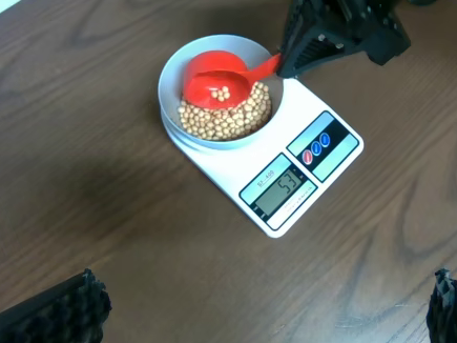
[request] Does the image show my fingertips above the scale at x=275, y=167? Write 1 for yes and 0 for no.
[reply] 0.
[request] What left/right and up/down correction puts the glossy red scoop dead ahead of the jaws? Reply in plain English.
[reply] About 4.8 centimetres to the left and 2.3 centimetres up.
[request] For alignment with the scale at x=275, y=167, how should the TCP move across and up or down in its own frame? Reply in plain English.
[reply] To center the scale at x=275, y=167 on the tool axis, the gripper moves 0.5 centimetres to the right and 8.0 centimetres down.
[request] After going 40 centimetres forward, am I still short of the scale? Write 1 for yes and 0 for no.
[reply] 0
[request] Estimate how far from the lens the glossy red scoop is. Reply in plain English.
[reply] Roughly 30.0 centimetres from the viewpoint.
